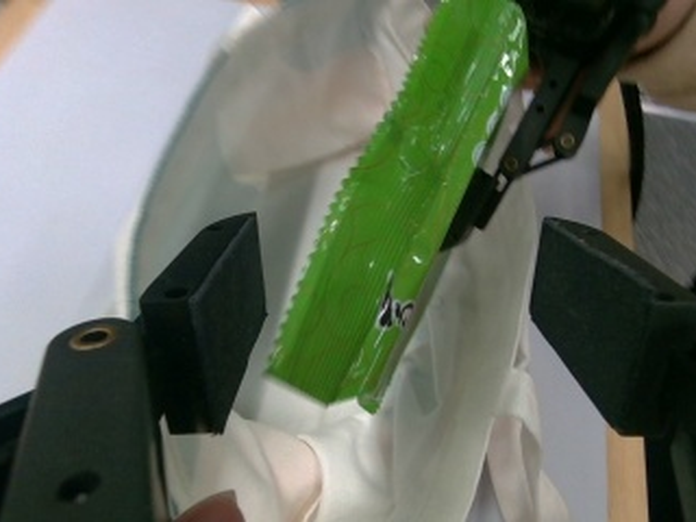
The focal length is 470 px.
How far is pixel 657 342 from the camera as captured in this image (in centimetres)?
7.2

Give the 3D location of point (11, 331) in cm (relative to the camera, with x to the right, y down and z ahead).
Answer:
(-21.1, 4.4, 30.3)

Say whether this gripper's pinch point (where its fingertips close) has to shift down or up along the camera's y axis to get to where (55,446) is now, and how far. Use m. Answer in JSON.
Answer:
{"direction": "down", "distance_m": 0.019}

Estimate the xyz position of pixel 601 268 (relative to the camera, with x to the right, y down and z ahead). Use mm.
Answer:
(46, 1, 83)

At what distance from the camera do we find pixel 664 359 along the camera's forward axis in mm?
72

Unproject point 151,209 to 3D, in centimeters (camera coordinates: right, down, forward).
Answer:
(-7.5, -1.9, 18.2)

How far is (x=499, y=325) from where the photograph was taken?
0.24 m

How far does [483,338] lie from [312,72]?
19.6 cm

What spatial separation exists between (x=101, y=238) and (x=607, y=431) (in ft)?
1.16

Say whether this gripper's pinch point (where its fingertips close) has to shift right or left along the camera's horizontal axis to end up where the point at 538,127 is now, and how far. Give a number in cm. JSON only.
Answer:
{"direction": "right", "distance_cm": 6.1}

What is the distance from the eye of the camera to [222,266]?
8.6 cm

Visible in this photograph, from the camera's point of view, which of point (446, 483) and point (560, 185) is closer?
point (446, 483)

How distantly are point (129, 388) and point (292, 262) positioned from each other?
26.0 cm

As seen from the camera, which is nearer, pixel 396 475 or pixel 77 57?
pixel 396 475

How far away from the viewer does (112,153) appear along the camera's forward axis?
0.36 meters

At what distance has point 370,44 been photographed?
31.9cm

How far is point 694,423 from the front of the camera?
0.07 metres

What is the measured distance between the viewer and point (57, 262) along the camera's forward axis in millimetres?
324

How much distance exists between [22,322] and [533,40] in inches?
13.02

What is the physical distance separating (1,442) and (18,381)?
27.0 cm

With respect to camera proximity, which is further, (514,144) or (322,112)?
(322,112)

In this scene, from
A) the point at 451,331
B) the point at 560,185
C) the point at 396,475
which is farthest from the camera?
the point at 560,185

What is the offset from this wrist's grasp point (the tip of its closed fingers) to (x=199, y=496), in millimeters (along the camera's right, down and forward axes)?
(-70, 86, 67)

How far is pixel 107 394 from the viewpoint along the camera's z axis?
2.42 inches

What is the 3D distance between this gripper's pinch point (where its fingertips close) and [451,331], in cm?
16.2

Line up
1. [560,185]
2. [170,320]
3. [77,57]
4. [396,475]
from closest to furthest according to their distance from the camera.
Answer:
[170,320], [396,475], [560,185], [77,57]

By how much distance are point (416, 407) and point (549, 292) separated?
6.27 inches
